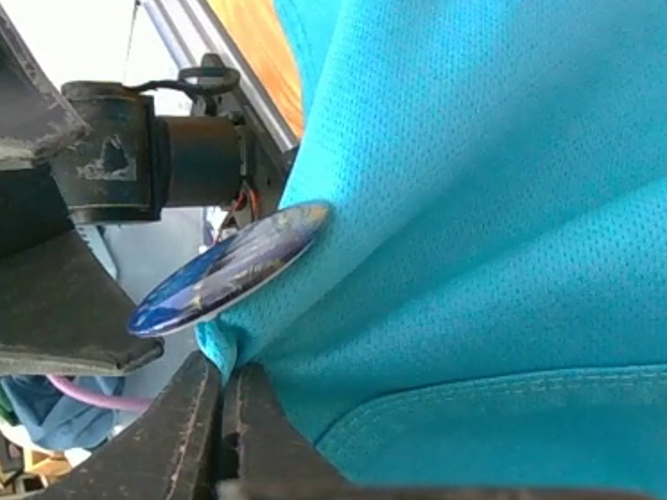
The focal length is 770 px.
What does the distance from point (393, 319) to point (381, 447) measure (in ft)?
0.086

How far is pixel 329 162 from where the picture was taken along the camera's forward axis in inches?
6.15

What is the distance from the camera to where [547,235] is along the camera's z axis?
16.9 centimetres

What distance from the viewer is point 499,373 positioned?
6.43 inches

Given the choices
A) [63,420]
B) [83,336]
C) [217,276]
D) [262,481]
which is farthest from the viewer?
[63,420]

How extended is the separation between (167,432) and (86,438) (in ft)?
2.593

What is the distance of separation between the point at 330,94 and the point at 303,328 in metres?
0.052

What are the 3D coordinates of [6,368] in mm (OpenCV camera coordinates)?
(-87, 31, 195)

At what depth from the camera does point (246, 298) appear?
13.7 centimetres

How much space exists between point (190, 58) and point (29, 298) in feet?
1.533

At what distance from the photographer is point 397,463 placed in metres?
0.159

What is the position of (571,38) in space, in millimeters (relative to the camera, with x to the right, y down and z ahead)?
(53, -48, 182)

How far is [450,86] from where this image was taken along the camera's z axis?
0.542 ft

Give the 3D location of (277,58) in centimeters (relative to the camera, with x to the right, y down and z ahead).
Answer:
(-3.8, -12.5, 50.4)

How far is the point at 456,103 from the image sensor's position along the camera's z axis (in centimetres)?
16.4

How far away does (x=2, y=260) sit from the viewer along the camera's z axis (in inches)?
9.14

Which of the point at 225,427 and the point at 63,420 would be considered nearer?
the point at 225,427

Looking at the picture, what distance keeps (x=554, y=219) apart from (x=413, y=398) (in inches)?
2.05

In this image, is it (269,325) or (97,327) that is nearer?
(269,325)

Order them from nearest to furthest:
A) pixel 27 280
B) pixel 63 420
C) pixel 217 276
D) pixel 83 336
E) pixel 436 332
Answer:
pixel 217 276
pixel 436 332
pixel 83 336
pixel 27 280
pixel 63 420

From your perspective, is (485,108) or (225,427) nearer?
(225,427)

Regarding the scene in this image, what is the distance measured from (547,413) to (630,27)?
0.094 metres

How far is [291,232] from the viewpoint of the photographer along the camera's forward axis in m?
0.142
